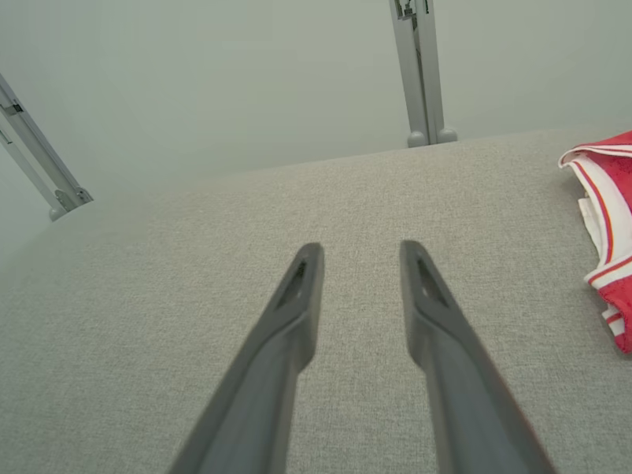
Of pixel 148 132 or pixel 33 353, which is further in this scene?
pixel 148 132

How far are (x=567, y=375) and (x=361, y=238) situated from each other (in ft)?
0.637

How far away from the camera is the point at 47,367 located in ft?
1.193

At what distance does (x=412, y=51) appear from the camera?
2.381 ft

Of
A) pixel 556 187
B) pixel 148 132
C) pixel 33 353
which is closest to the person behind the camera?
pixel 556 187

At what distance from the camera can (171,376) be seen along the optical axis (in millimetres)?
310

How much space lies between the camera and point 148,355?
13.14 inches

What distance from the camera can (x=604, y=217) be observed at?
0.273m

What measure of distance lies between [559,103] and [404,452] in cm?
74.7

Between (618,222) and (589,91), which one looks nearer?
(618,222)

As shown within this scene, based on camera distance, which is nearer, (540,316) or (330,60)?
(540,316)

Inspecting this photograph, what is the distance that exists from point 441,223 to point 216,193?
1.058ft

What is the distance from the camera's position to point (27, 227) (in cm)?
99.0

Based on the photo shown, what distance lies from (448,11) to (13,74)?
1037 mm

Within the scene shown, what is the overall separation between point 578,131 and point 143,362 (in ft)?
1.638

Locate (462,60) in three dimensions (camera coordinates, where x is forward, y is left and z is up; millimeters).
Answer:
(707, -279, 338)

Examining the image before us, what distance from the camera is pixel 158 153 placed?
102.9cm

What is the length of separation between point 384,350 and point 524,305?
0.101m

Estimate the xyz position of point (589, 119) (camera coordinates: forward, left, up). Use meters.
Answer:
(0.705, -0.533, 0.230)

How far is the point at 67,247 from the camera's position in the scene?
1.787 ft

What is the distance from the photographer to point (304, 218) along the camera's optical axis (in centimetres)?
41.6

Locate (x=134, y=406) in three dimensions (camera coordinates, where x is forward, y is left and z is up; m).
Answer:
(0.301, 0.134, -0.126)

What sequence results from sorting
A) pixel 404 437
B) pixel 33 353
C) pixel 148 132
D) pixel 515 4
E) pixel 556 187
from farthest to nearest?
pixel 148 132 > pixel 515 4 > pixel 33 353 > pixel 556 187 > pixel 404 437
